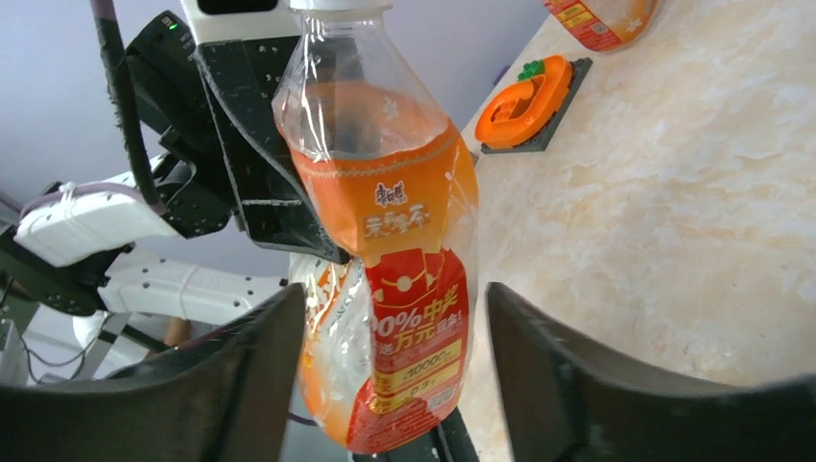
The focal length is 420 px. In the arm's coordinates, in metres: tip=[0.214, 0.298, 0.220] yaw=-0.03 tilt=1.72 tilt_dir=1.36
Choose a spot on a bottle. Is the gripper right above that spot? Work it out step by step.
Bottle: at (381, 154)
Going straight down, the gripper lands: below the image
Gap right in the image ≈ 0.038 m
Gap up in the image ≈ -0.002 m
Image right, in the arm's axes = (cos(yaw), sin(yaw)) = (cos(-0.03), sin(-0.03)) = (1.000, -0.030)
Image up, in the arm's axes = (-sin(yaw), cos(yaw)) = (0.030, 1.000)
Move = gap right · image right + gap up · image up = 0.038 · (1.000, -0.030) + (-0.002) · (0.030, 1.000) = (0.038, -0.003) m
Target = tip + move = (0.214, 0.298) + (0.038, -0.003) = (0.252, 0.295) m
Length of the move = √(0.038² + (-0.003)²) = 0.038 m
Lined up (within 0.02 m)? 0.038 ≥ 0.02, so no
